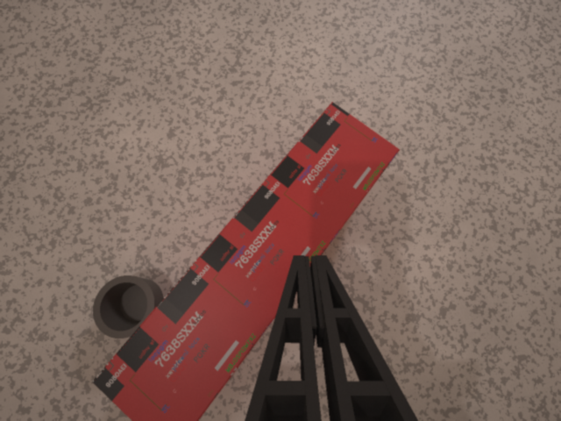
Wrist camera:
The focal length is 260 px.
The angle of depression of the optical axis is 77 degrees.
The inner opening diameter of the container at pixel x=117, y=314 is 2.5 centimeters.
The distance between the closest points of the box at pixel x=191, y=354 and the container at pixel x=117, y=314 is 0.5 centimeters.
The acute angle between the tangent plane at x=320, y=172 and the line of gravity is 90 degrees.
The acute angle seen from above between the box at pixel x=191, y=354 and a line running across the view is 52 degrees.
